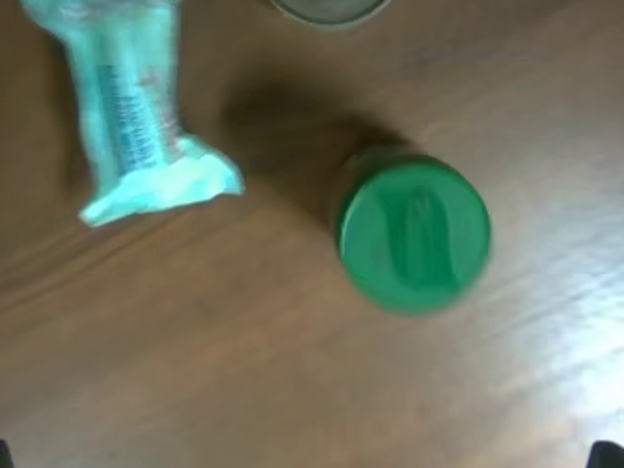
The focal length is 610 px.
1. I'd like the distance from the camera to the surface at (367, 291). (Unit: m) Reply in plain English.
The distance between the lens and the surface at (367, 291) is 0.264 m.
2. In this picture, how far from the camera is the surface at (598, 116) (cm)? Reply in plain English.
In this image, the depth of the surface at (598, 116) is roughly 33.0 cm.
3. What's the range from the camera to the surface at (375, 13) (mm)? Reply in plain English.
In this image, the depth of the surface at (375, 13) is roughly 313 mm.
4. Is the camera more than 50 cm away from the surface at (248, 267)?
no
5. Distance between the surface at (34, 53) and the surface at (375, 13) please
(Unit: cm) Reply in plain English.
The real-world distance between the surface at (34, 53) and the surface at (375, 13) is approximately 17.8 cm.
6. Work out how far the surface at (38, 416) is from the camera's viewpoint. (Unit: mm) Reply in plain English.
Measured from the camera, the surface at (38, 416) is 370 mm away.
